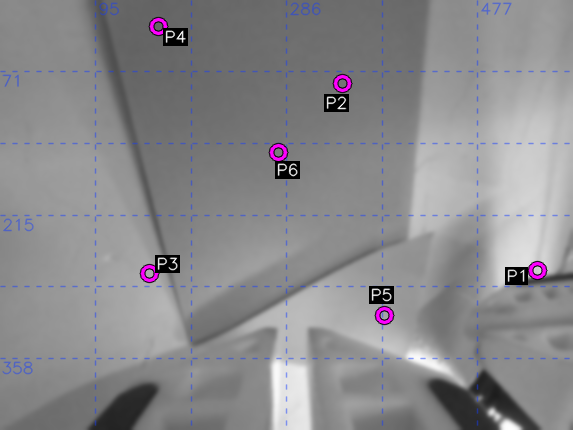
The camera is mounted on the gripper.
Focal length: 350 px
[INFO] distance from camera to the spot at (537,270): 39.7 centimetres.
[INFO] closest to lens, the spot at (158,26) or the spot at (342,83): The spot at (158,26).
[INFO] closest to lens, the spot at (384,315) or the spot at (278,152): The spot at (278,152).
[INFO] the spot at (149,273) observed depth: 8.0 centimetres.
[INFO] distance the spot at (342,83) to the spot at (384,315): 10.9 centimetres.
